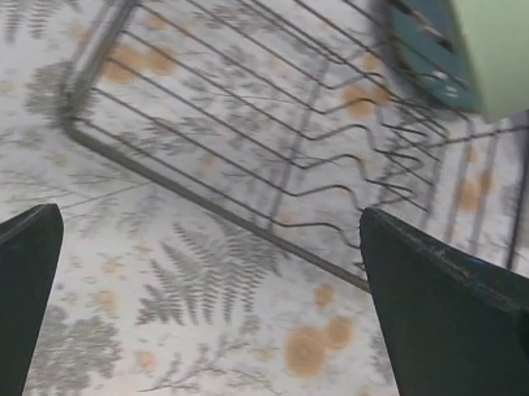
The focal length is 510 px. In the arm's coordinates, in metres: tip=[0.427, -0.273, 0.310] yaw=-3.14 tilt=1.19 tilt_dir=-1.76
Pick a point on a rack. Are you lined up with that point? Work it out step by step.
Rack: at (240, 76)
Spot straight below the gripper: (53, 269)
Gap right in the picture ≈ 0.160 m
Gap up in the picture ≈ 0.190 m
Picture right, in the arm's axes = (cos(yaw), sin(yaw)) = (cos(-3.14), sin(-3.14)) = (-1.000, -0.002)
Picture up, in the arm's axes = (-sin(yaw), cos(yaw)) = (0.002, -1.000)
Move = gap right * picture right + gap up * picture up = 0.160 * (-1.000, -0.002) + 0.190 * (0.002, -1.000) = (-0.160, -0.190) m
Goal = tip + move = (0.427, -0.273) + (-0.160, -0.190) = (0.267, -0.463) m
Length of the move = sqrt((-0.160)^2 + (-0.190)^2) = 0.248 m
Lined up (within 0.02 m)? 0.248 >= 0.02, so no
